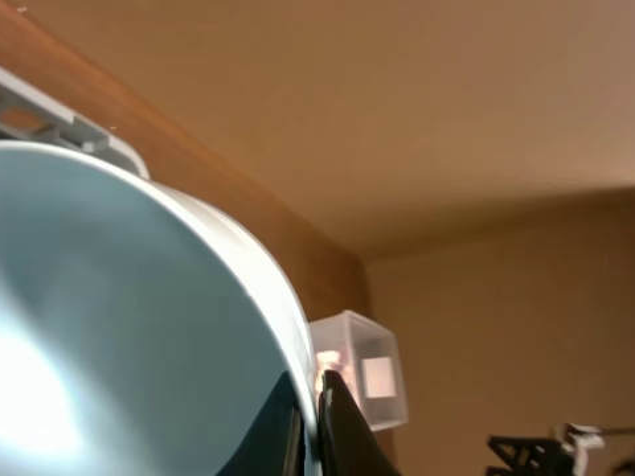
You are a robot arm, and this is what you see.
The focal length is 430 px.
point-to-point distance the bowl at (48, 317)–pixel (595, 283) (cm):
106
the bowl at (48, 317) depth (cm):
14
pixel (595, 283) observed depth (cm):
93
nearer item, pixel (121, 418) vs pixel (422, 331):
pixel (121, 418)
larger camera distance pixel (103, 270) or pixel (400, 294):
pixel (400, 294)
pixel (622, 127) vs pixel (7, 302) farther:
pixel (622, 127)
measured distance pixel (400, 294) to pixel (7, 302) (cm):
106
